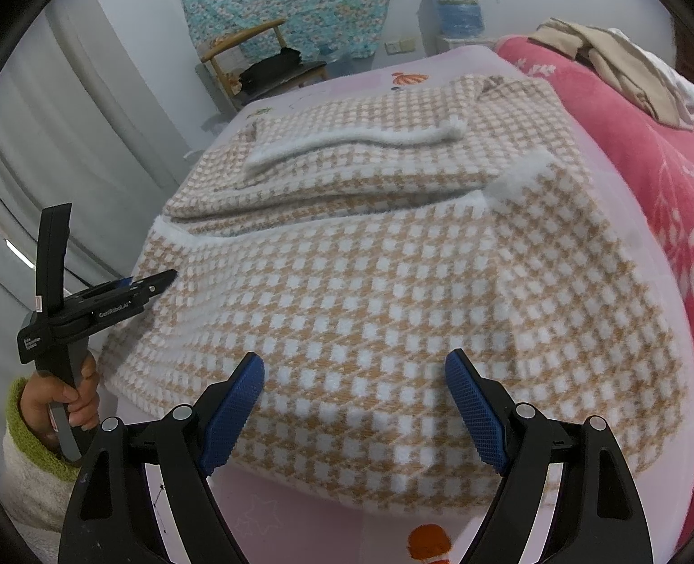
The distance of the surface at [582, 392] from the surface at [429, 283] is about 4in.
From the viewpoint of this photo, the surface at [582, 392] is 3in away.
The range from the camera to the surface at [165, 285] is 8in.
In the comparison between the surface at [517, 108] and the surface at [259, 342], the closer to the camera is the surface at [259, 342].
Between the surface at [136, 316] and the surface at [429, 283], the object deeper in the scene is the surface at [136, 316].
